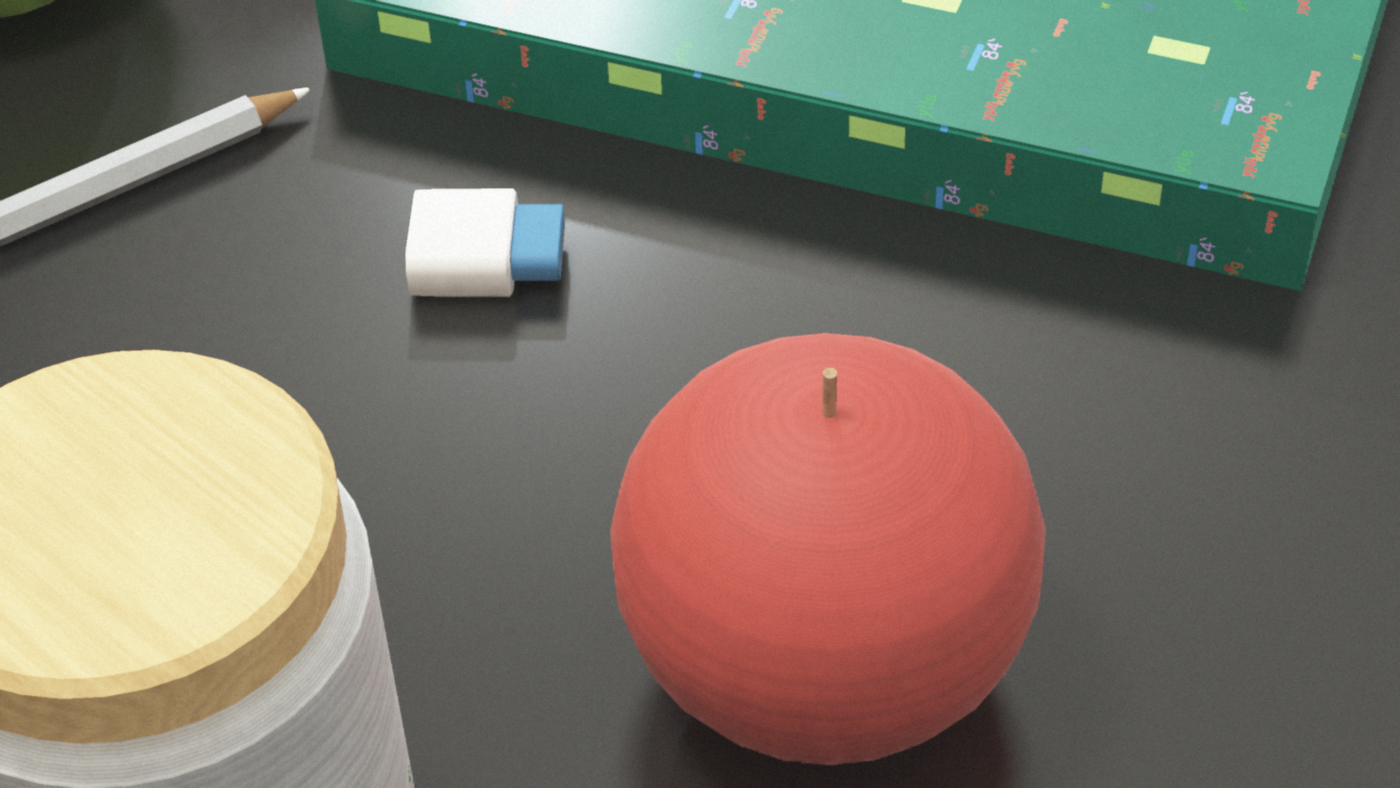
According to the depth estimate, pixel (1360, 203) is 0.59 m from the camera.
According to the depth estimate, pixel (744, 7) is 0.61 m from the camera.
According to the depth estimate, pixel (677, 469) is 0.46 m from the camera.
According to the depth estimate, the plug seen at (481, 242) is 0.57 m from the camera.
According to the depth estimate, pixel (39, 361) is 0.57 m from the camera.
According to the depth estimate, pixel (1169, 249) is 0.58 m from the camera.
